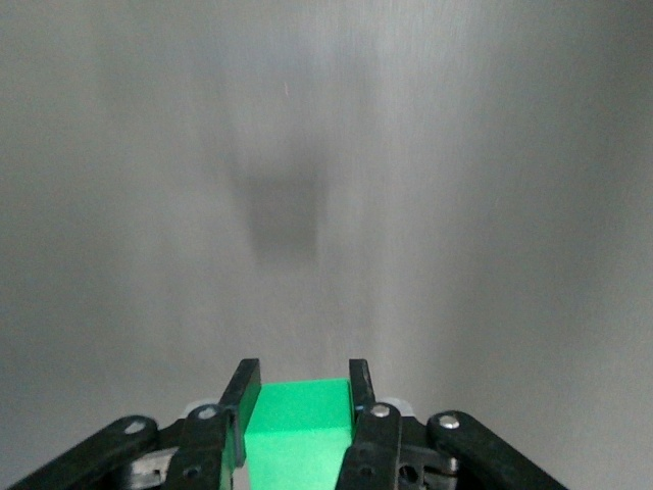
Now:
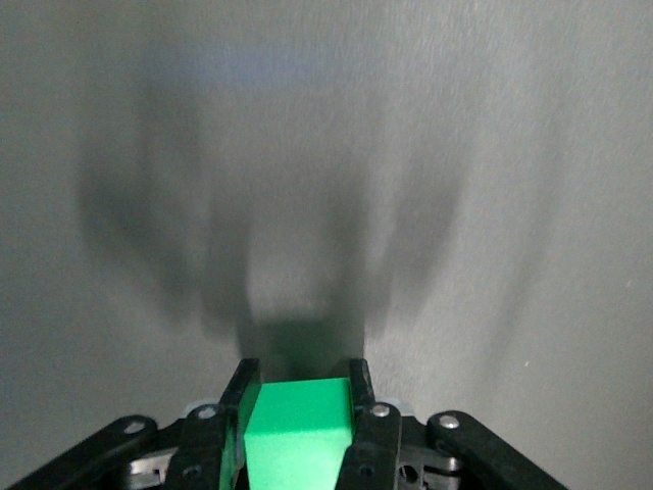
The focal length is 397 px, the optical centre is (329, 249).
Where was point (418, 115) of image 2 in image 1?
hidden
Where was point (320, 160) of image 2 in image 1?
hidden
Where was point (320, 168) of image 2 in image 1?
hidden
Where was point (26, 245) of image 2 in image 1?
out of view
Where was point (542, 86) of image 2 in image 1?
hidden
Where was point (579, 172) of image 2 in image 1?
hidden
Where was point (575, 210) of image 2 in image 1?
hidden
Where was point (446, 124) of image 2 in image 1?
hidden
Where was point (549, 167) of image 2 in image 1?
hidden
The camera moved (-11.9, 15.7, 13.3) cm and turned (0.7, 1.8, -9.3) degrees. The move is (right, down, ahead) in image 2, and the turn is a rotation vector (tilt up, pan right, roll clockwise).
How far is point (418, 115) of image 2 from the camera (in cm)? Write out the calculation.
Match in image 1: hidden, so can't triangulate
Estimated depth ~ 13.8 cm
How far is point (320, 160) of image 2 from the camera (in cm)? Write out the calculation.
Match in image 1: hidden, so can't triangulate
Estimated depth ~ 14.2 cm
